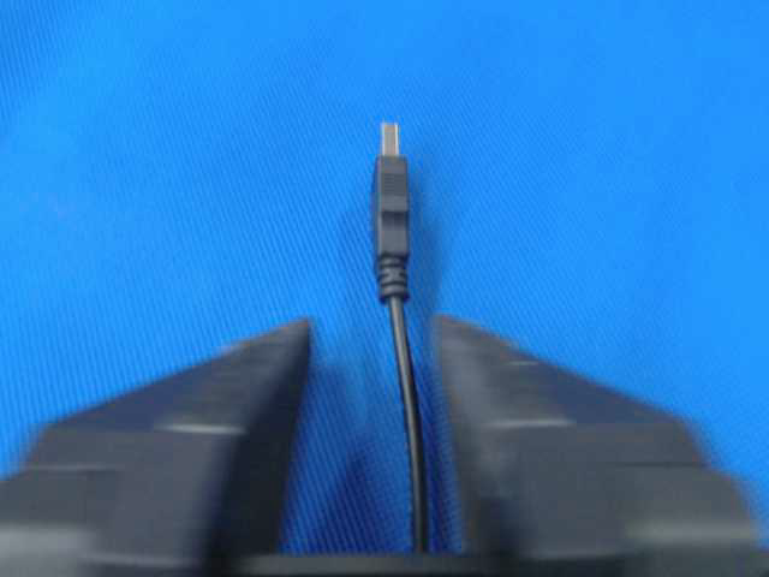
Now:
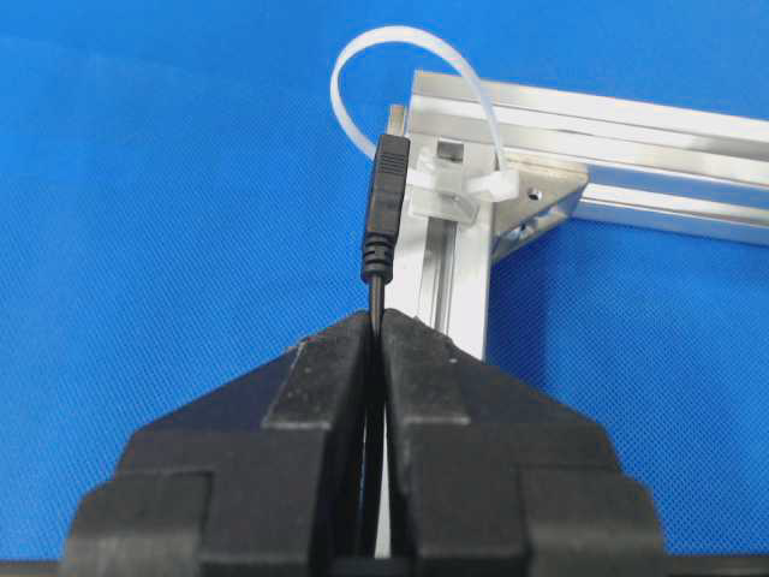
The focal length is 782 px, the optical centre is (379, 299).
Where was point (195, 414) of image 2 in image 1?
on the gripper
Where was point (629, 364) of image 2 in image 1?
out of view
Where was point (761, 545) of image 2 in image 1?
out of view
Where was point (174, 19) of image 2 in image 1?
out of view
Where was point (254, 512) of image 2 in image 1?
on the gripper
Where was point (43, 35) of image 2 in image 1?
out of view
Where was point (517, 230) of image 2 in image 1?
out of view
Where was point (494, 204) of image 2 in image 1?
out of view
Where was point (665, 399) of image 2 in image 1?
out of view
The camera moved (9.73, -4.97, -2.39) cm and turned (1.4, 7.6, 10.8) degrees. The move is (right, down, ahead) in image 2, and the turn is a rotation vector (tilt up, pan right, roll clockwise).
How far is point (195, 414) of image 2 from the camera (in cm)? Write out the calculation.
In image 1: it moves with the camera, so can't triangulate
Depth by eye: about 9.8 cm
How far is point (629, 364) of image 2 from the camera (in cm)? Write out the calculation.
In image 1: out of view, so can't triangulate
Depth by eye: about 22.4 cm
